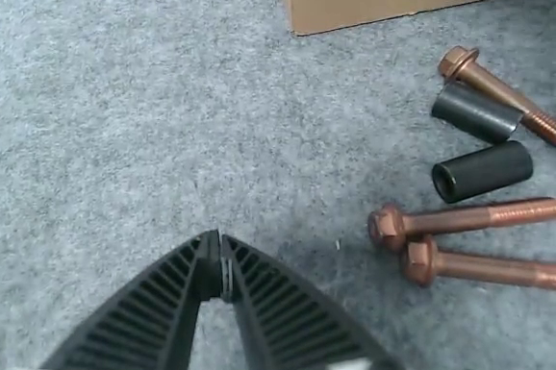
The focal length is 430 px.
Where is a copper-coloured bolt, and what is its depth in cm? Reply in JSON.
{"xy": [392, 227], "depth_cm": 16.7}
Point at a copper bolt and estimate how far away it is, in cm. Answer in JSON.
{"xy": [458, 65], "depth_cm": 20.7}
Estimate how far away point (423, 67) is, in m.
0.225
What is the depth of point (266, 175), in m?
0.204
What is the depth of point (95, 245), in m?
0.198
